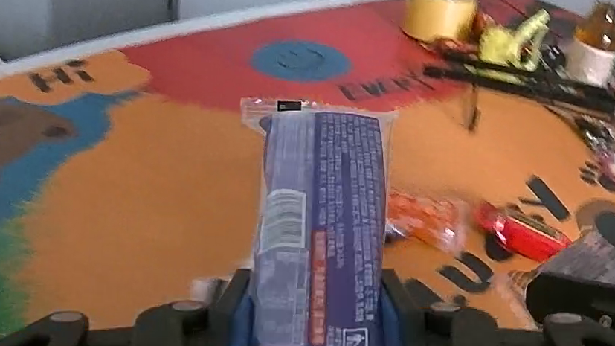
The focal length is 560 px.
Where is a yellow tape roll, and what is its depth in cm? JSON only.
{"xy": [436, 10], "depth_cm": 58.0}
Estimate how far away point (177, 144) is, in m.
0.384
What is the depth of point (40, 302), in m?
0.253
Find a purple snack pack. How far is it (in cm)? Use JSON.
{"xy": [320, 238], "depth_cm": 14.6}
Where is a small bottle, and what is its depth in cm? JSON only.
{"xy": [593, 50], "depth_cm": 52.3}
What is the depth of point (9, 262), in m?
0.272
